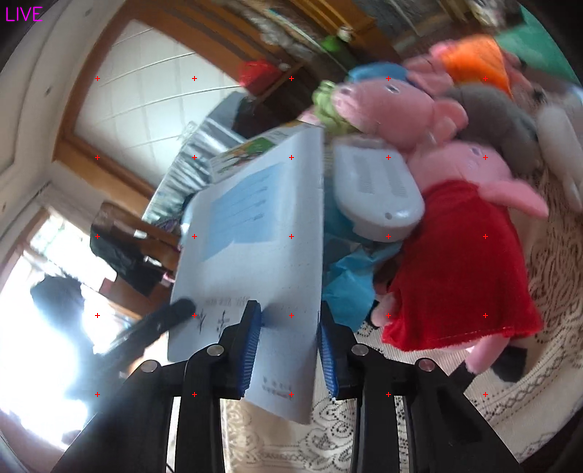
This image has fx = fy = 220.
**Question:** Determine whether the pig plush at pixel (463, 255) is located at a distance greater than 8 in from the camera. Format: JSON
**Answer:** {"value": false}

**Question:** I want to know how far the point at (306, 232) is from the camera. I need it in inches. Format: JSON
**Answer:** {"value_in": 5.2}

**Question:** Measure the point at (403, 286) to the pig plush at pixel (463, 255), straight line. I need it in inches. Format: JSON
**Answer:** {"value_in": 1.5}

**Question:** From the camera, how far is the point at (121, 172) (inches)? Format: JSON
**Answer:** {"value_in": 75.2}

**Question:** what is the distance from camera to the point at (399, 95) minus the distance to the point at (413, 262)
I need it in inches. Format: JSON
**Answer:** {"value_in": 1.1}

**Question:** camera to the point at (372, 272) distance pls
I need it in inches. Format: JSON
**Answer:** {"value_in": 5.1}

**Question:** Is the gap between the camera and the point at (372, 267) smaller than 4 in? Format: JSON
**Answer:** {"value": false}

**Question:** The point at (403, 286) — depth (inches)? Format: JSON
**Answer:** {"value_in": 4.5}

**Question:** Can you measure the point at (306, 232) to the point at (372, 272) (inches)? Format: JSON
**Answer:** {"value_in": 1.9}

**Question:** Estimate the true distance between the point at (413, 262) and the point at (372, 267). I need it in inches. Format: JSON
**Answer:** {"value_in": 1.0}

